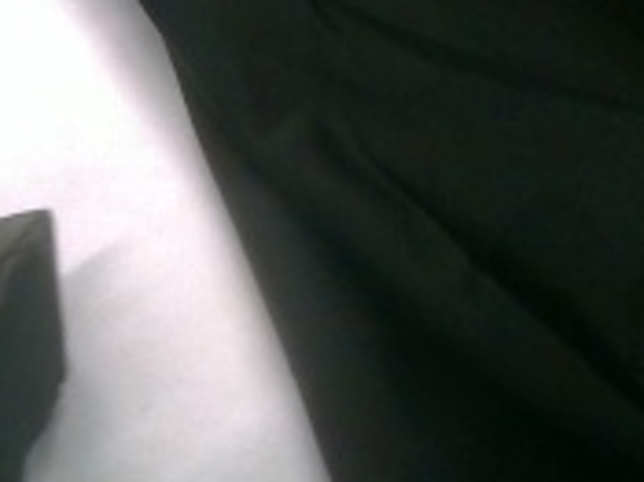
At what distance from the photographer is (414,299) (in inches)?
3.89

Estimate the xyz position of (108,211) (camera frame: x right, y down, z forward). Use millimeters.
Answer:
(-31, -4, 112)

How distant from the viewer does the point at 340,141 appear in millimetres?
105

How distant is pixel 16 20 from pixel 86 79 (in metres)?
0.020

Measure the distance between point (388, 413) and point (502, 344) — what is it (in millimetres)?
17

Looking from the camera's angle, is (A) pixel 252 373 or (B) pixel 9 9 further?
(B) pixel 9 9

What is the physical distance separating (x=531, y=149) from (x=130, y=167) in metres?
0.056

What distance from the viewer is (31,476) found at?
98mm

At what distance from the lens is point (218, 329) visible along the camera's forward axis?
0.320 ft

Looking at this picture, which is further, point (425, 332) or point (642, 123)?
point (642, 123)

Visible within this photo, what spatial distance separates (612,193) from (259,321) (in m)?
0.053

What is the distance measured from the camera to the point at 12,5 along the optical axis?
12.0 cm

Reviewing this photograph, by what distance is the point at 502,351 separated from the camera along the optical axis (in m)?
0.098

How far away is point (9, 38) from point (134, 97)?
0.093ft

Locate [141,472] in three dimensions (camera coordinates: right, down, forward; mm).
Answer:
(-23, 29, 101)

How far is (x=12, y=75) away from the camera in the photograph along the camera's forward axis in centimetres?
11.6

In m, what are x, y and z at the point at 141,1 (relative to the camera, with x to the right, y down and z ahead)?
(-0.025, -0.033, 0.108)

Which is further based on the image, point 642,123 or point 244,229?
point 642,123

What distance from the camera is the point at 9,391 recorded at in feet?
0.244

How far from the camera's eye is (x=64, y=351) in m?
0.096
